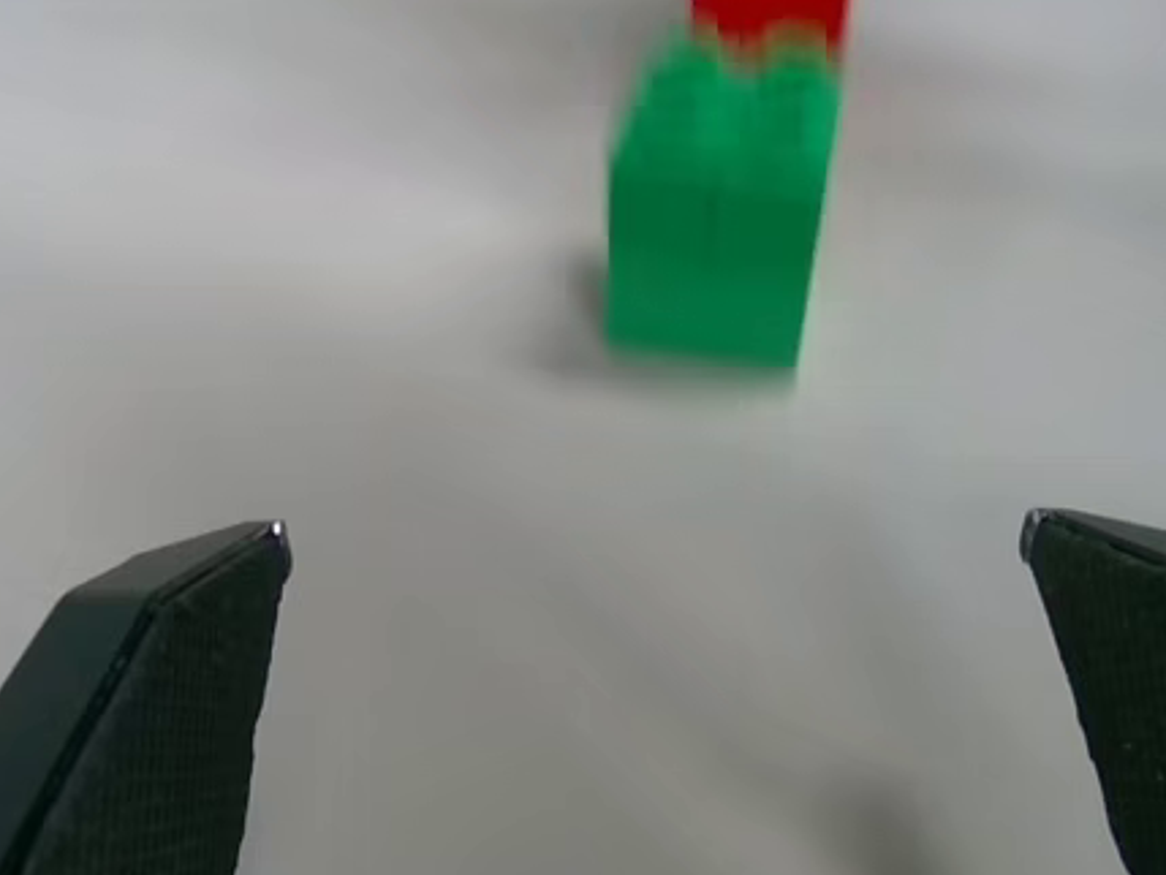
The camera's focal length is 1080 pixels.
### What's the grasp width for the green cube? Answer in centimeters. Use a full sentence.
The width across the green cube works out to 3.1 cm.

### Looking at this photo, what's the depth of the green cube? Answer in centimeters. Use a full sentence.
From where the picture was taken, the green cube is about 15.5 cm away.

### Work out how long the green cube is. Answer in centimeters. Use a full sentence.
Physically, the green cube is about 4.8 cm in length.

